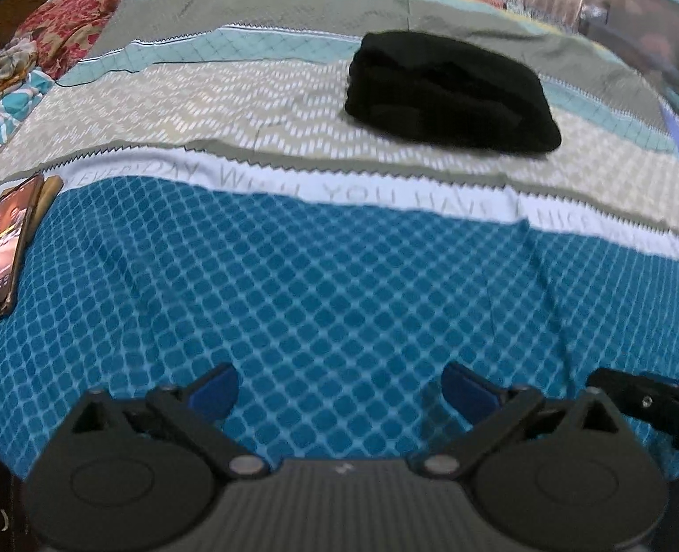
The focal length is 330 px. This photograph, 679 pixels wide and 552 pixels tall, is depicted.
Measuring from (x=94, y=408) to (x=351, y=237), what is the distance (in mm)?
179

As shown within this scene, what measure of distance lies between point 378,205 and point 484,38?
524mm

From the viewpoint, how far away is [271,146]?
275 mm

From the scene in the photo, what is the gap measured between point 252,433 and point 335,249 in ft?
0.398

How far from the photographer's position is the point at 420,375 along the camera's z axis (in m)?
0.163

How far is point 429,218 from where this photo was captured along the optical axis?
0.763ft

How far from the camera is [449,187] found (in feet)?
0.848

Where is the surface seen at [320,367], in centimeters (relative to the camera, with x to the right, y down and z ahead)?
(-1.0, 4.6, 16.4)

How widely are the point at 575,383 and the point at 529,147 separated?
24.1 cm

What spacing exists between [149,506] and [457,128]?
1.080ft

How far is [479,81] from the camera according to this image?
0.833 feet

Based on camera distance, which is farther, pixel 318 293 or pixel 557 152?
pixel 557 152

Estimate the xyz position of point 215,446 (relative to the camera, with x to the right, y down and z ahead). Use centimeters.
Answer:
(-2.8, 3.9, 6.4)

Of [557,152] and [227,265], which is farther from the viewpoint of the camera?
[557,152]

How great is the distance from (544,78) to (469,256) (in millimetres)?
513

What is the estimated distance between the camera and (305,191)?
246mm

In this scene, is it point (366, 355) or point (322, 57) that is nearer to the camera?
point (366, 355)

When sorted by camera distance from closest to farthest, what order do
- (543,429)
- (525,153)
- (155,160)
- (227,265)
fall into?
1. (543,429)
2. (227,265)
3. (155,160)
4. (525,153)

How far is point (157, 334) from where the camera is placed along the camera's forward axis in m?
0.162

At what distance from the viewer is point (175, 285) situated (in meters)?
0.181

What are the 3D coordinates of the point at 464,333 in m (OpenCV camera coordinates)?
(0.072, 0.033, 0.179)

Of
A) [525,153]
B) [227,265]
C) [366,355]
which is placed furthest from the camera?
[525,153]

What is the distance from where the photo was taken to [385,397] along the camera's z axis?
6.13 inches
